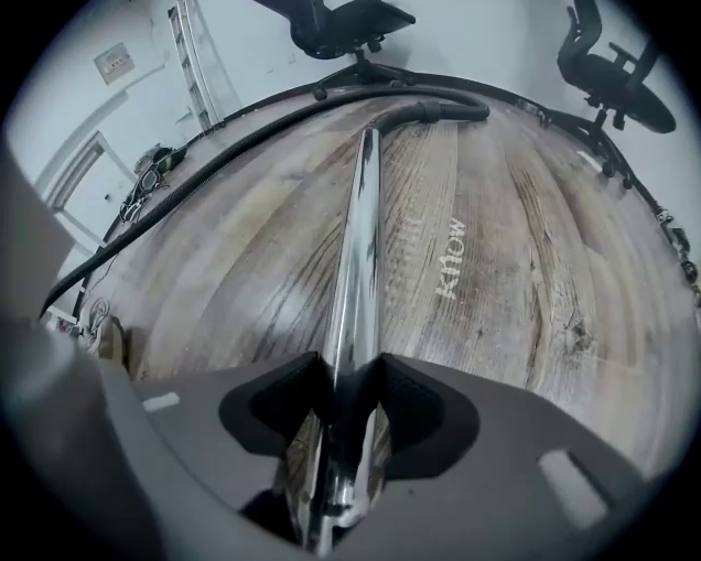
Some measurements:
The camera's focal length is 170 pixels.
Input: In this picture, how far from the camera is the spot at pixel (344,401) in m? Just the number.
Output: 0.081
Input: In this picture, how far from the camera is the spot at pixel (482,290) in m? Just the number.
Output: 0.116
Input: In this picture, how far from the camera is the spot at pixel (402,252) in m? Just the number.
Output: 0.141
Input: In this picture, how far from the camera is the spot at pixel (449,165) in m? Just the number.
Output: 0.187
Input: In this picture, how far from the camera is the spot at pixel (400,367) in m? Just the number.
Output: 0.075
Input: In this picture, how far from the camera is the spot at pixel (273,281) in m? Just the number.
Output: 0.149
